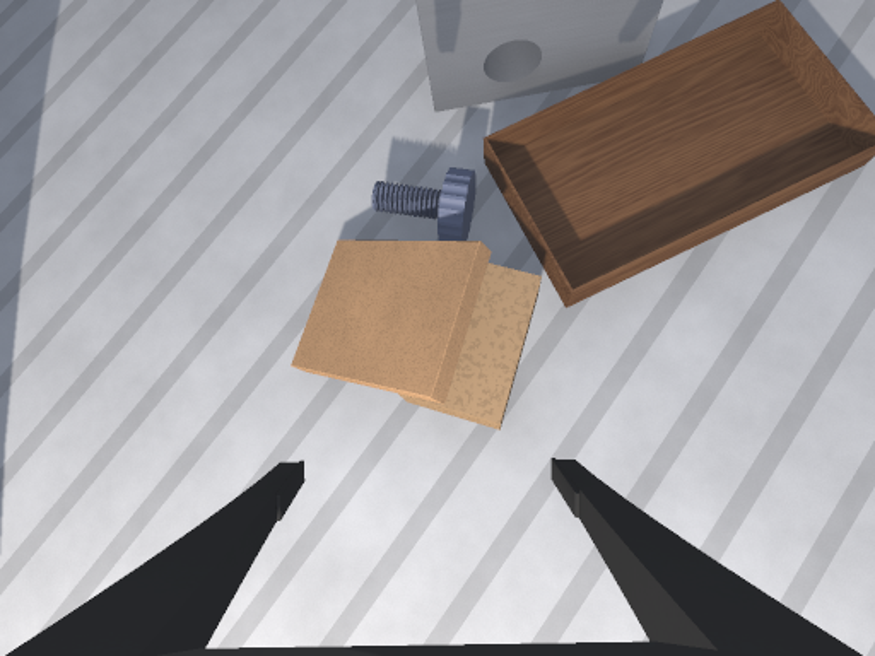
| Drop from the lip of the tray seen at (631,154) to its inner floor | 28 mm |
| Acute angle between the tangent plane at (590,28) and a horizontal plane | 90° |
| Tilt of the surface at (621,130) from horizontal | 0° |
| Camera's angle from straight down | 16° |
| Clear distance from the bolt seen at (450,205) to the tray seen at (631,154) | 14 mm |
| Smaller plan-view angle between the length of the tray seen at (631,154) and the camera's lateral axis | 25° |
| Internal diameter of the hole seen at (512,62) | 38 mm |
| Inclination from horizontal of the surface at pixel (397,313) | 30° |
